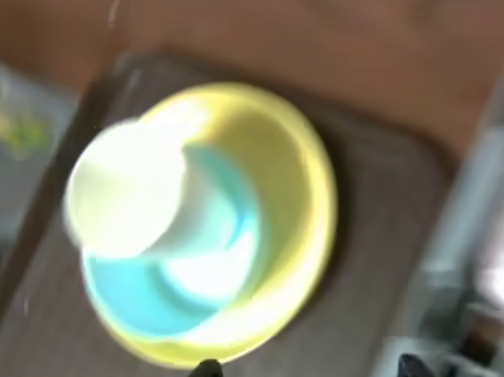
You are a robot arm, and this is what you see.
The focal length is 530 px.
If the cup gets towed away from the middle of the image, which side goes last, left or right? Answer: right
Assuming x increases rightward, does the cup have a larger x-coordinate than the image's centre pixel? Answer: no
